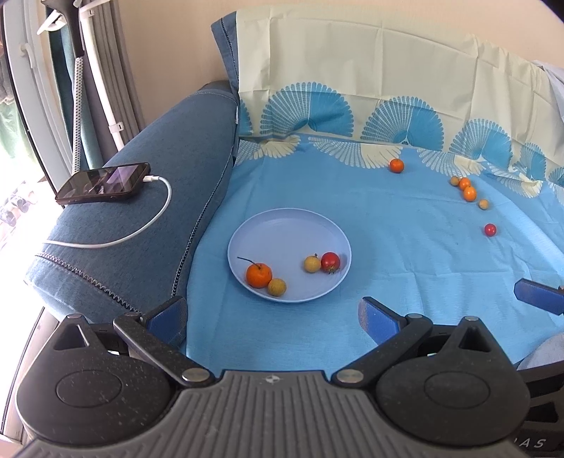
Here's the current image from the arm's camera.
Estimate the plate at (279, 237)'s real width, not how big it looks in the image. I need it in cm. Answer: about 19.9 cm
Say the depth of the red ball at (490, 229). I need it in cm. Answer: about 44.2 cm
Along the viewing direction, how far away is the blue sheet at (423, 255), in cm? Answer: about 42.9 cm
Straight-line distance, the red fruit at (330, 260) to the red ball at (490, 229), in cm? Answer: about 40.4 cm
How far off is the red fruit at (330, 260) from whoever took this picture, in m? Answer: about 0.402 m
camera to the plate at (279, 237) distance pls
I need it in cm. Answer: about 45.9 cm
